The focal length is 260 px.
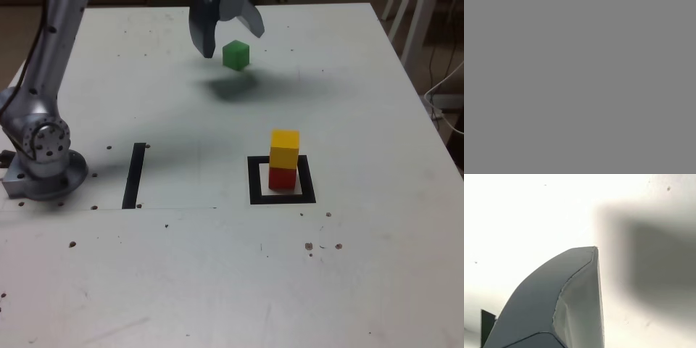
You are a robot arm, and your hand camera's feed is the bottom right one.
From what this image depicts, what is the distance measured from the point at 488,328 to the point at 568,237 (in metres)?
0.192

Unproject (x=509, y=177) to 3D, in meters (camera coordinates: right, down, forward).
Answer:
(-0.057, -0.068, 0.216)

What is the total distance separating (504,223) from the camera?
24.3 centimetres

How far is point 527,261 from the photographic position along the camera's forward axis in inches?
10.17

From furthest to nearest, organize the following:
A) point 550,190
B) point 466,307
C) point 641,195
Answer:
point 466,307
point 550,190
point 641,195

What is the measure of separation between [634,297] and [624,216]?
8.0 centimetres

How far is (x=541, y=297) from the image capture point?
88 mm

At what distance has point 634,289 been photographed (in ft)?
0.771

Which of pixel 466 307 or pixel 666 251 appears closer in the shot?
pixel 666 251

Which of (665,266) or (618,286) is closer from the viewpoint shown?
(665,266)

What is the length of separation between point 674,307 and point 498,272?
18.2 centimetres

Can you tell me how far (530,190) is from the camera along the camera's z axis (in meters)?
0.217

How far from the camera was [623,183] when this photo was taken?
0.189 metres

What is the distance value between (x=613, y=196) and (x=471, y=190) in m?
0.128

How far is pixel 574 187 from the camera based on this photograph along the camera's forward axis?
20.3 centimetres

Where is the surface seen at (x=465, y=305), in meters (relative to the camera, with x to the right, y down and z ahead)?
(-0.144, 0.056, 0.330)

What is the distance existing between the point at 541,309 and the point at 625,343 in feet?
0.714

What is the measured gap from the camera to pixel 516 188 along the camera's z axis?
0.721ft

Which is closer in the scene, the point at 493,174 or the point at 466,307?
the point at 493,174

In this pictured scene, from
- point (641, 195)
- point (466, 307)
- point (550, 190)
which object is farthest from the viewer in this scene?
point (466, 307)

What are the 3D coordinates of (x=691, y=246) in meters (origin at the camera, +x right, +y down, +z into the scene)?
(0.086, -0.011, 0.197)

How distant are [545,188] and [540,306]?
0.147 meters

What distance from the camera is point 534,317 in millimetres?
80
